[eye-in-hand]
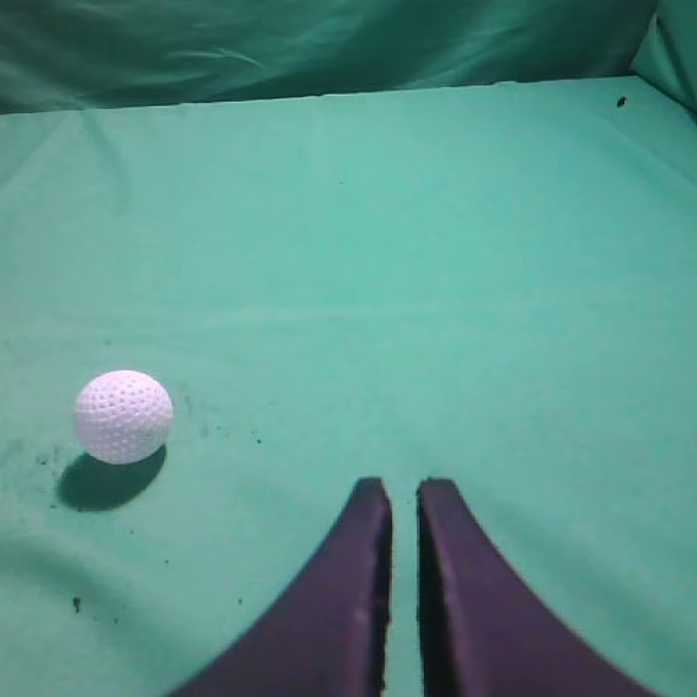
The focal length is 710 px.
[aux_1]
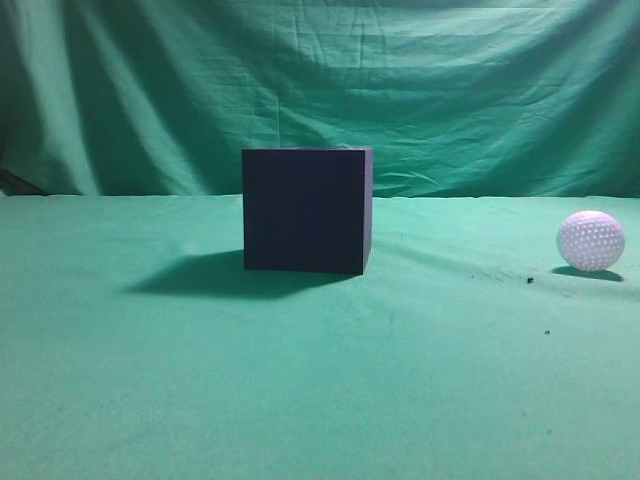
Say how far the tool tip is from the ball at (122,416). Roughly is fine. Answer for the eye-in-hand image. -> 8 in
